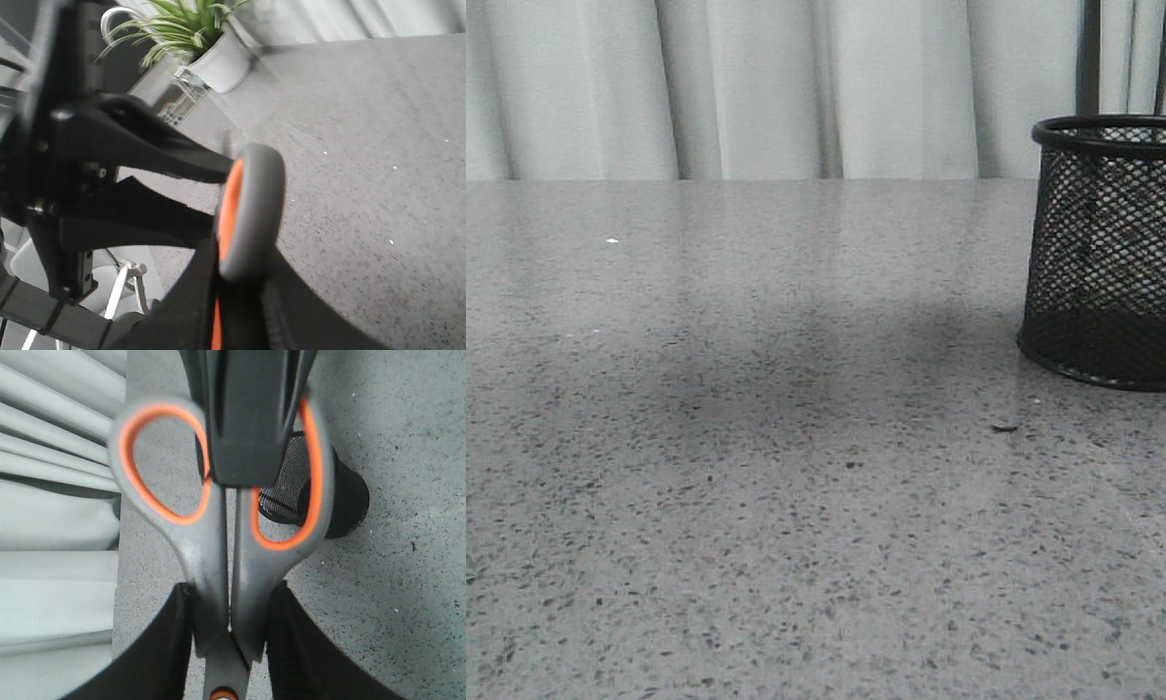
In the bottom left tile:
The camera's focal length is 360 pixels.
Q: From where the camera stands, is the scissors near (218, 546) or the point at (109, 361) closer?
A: The scissors near (218, 546)
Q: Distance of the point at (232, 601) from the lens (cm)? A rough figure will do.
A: 11 centimetres
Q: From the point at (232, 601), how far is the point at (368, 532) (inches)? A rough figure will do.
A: 11 inches
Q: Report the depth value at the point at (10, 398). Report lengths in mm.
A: 562 millimetres
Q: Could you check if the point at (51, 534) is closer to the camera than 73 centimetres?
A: Yes
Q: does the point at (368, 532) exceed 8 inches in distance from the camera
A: Yes
